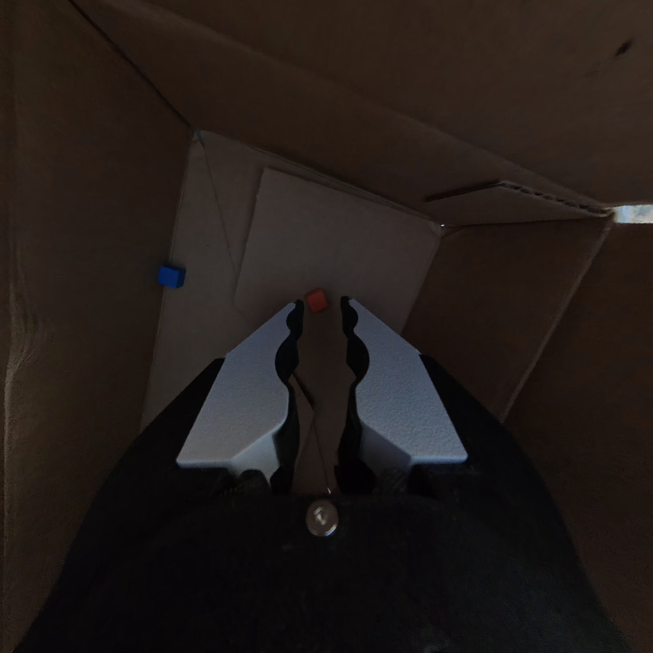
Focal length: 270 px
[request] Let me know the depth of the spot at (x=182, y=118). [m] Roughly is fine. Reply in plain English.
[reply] Seen from the camera, the spot at (x=182, y=118) lies at a depth of 0.13 m.
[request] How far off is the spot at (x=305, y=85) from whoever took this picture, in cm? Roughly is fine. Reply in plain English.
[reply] The spot at (x=305, y=85) lies at roughly 7 cm from the camera.
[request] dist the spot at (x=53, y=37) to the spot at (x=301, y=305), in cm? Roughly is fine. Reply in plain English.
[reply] In the real scene, the spot at (x=53, y=37) and the spot at (x=301, y=305) are separated by 10 cm, point to point.
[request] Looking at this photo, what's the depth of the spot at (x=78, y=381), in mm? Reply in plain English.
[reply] In camera coordinates, the spot at (x=78, y=381) has a depth of 110 mm.
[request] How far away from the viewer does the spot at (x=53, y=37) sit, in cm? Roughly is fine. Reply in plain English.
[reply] The spot at (x=53, y=37) has a depth from the camera of 7 cm.
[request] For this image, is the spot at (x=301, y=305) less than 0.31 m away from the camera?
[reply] yes
